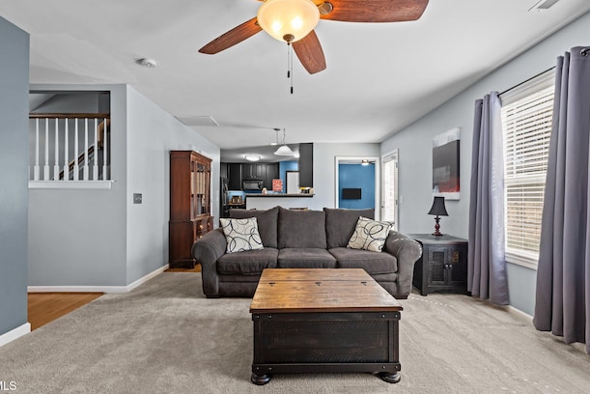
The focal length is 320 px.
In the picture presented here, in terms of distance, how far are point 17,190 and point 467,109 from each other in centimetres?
465

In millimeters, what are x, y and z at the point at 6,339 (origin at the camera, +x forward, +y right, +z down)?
(2438, -2186, 1078)

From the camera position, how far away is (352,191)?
9.45 meters

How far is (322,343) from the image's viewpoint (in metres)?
1.92

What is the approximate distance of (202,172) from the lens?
5.78 metres

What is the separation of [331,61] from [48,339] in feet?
11.2

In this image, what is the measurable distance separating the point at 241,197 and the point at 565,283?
9.99 m

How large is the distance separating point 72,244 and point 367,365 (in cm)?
364

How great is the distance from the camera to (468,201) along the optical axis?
386cm

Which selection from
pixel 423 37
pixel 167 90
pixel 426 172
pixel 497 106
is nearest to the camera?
pixel 423 37

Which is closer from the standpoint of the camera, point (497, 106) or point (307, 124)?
point (497, 106)

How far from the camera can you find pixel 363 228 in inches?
159

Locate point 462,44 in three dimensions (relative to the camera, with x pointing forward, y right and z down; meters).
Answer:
(2.83, 1.45, -1.32)

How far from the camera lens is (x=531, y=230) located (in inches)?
115

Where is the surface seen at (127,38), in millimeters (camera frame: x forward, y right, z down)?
(2718, -1402, -1333)

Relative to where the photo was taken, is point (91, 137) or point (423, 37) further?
point (91, 137)

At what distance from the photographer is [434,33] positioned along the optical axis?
2632mm

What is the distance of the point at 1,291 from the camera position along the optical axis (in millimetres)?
2432

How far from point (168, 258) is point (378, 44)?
13.8 feet

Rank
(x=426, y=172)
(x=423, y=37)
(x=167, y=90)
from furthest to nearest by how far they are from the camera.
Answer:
(x=426, y=172) > (x=167, y=90) > (x=423, y=37)

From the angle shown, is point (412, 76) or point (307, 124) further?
point (307, 124)

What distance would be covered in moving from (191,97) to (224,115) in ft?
3.34

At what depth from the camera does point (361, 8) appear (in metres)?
1.75
